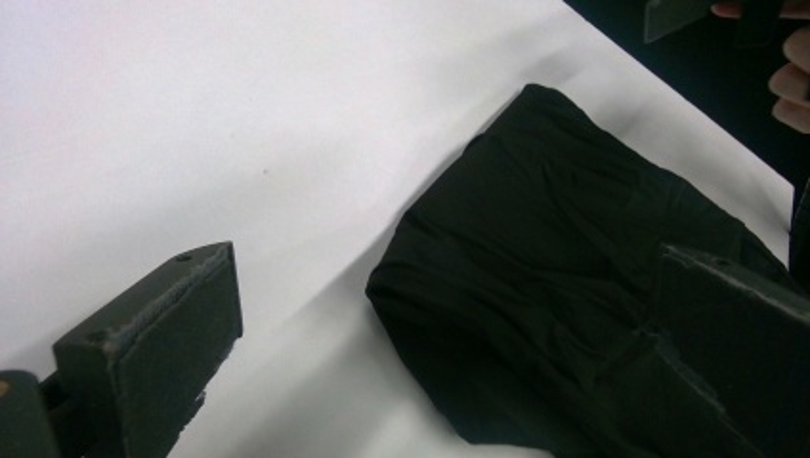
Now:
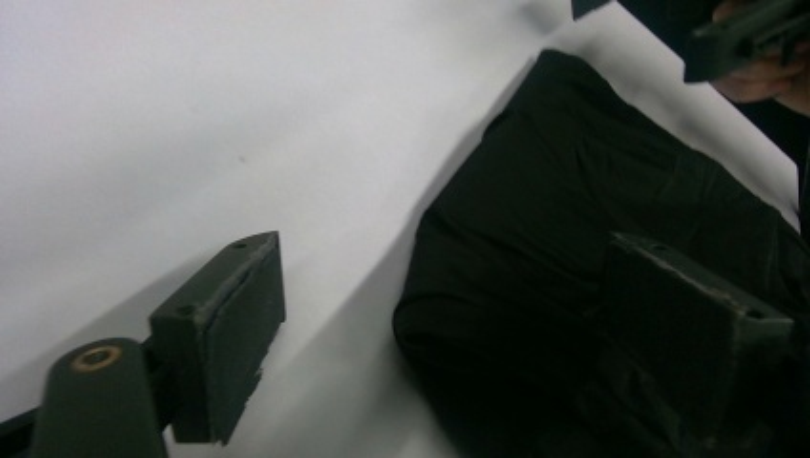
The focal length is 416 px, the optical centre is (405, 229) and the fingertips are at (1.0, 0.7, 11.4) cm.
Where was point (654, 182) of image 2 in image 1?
[618, 195]
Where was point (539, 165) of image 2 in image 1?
[510, 179]
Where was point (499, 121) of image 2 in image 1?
[474, 142]
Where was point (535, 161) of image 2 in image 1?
[507, 175]
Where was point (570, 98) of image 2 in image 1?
[541, 123]
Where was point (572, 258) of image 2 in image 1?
[530, 253]
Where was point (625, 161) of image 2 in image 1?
[592, 176]
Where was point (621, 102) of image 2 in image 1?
[594, 127]
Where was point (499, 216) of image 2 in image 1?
[468, 218]
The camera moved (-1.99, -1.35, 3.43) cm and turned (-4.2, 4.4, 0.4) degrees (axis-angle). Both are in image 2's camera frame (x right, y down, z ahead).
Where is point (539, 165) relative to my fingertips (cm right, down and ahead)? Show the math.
Same point in image 1: (510, 179)
Lens distortion: small
With the camera's turn undone = (510, 179) rotated by (4.2, -4.4, -0.4) degrees = (477, 148)
Disparity in x = 477 − 539 = -62 px
Pixels from centre = 477 − 405 = 72 px
Depth = (focal length × move right − pixels from centre × move ahead) ÷ disparity = (416 × (-1.99) − 72 × 3.43) ÷ (-62) = (-827.84 − 246.96) ÷ (-62) = -1074.8 ÷ (-62) = 17.3 cm
Right of the camera = (x − centre x) × depth ÷ focal length = (539 − 405) × 17.3 ÷ 416 = 5.6 cm
Down from the camera = (y − centre y) × depth ÷ focal length = (165 − 229) × 17.3 ÷ 416 = -2.7 cm
From the fingertips = (right, down, depth) − fingertips = (5.6, -2.7, 17.3) − (1.0, 0.7, 11.4) = (4.6, -3.4, 5.9) cm
Would the fingertips close on that exact spot? no
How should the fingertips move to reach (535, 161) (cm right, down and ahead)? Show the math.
Same point in image 1: (507, 175)
Lens distortion: small
With the camera's turn undone = (507, 175) rotated by (4.2, -4.4, -0.4) degrees = (474, 144)
Disparity in x = 474 − 535 = -61 px
Pixels from centre = 474 − 405 = 69 px
Depth = (focal length × move right − pixels from centre × move ahead) ÷ disparity = (416 × (-1.99) − 69 × 3.43) ÷ (-61) = (-827.84 − 236.67) ÷ (-61) = -1064.51 ÷ (-61) = 17.5 cm
Right of the camera = (x − centre x) × depth ÷ focal length = (535 − 405) × 17.5 ÷ 416 = 5.5 cm
Down from the camera = (y − centre y) × depth ÷ focal length = (161 − 229) × 17.5 ÷ 416 = -2.9 cm
From the fingertips = (right, down, depth) − fingertips = (5.5, -2.9, 17.5) − (1.0, 0.7, 11.4) = (4.5, -3.6, 6.1) cm
Would the fingertips close on that exact spot? no
